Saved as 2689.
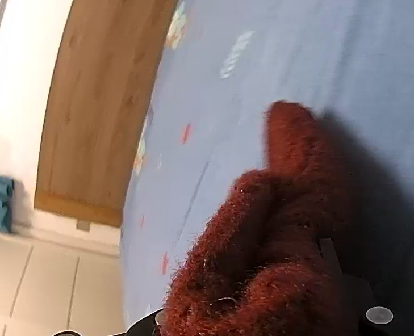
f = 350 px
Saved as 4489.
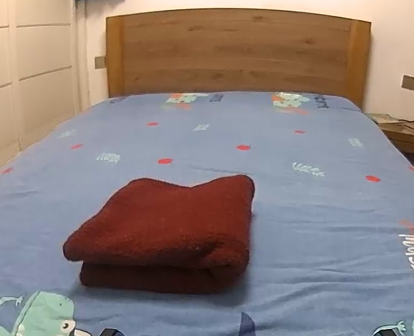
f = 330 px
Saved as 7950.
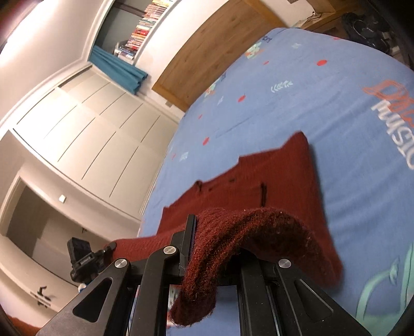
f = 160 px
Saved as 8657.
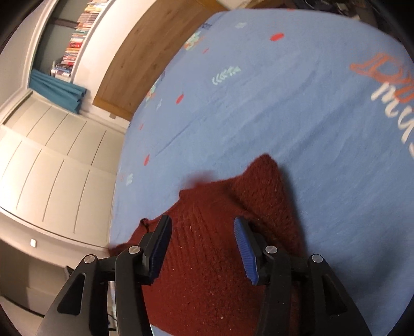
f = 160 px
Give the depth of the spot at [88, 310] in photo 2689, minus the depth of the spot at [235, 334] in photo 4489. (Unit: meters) 1.24 m
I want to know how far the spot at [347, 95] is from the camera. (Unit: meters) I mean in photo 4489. Roughly 1.83 m
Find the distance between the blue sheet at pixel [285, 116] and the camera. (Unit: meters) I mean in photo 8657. Roughly 0.18 m
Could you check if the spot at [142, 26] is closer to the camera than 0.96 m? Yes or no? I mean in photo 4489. No
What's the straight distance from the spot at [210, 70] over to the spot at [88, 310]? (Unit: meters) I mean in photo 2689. Roughly 1.48 m
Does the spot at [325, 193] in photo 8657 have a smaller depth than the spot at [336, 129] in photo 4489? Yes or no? Yes
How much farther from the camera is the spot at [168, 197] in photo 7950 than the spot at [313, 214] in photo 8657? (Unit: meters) 0.55 m
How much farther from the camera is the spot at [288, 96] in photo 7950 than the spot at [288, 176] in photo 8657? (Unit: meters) 0.19 m
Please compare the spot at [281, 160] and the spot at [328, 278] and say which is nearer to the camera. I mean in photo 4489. The spot at [328, 278]
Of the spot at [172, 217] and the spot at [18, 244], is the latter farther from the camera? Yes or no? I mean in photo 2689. Yes
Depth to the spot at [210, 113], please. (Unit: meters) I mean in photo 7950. Roughly 0.84 m
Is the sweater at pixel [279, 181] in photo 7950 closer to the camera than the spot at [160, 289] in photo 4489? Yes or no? Yes
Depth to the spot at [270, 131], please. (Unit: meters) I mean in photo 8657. Roughly 0.19 m
